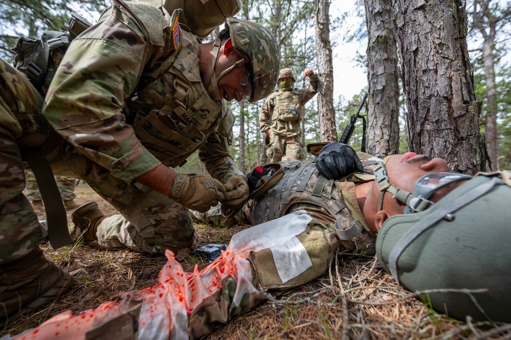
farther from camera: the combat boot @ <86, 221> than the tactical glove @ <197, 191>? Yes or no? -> yes
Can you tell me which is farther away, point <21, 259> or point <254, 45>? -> point <254, 45>
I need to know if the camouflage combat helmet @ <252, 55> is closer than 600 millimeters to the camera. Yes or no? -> no
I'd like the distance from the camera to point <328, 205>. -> approximately 822 millimeters
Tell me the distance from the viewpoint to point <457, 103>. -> approximately 881 millimeters
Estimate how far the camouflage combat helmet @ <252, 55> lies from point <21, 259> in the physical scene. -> approximately 812 millimeters
